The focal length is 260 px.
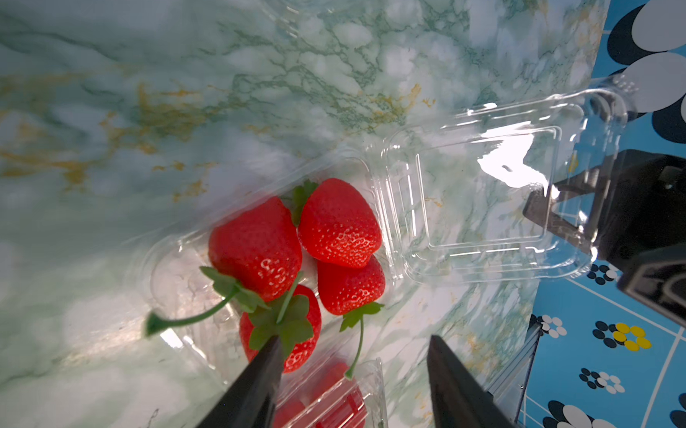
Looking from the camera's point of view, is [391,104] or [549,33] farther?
[549,33]

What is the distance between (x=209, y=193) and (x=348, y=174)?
77 millimetres

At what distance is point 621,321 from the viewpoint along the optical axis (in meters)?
0.455

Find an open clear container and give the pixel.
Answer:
[483,203]

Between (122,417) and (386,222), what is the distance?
6.66 inches

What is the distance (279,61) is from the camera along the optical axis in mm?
116

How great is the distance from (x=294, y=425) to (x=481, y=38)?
284mm

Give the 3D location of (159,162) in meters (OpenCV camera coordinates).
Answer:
(-0.072, -0.019, 0.103)

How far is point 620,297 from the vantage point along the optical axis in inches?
17.60

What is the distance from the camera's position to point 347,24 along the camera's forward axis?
0.129 m

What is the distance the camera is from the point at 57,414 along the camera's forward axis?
0.108 metres

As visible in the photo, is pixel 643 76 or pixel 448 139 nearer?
pixel 448 139

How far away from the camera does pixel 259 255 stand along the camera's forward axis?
10.9 centimetres

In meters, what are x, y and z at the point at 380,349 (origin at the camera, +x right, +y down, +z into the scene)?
(0.033, 0.111, 0.229)

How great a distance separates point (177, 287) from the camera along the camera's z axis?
4.71 inches

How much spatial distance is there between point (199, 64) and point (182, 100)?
0.015m

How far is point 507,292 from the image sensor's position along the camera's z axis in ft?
1.282

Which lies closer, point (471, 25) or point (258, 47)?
point (258, 47)
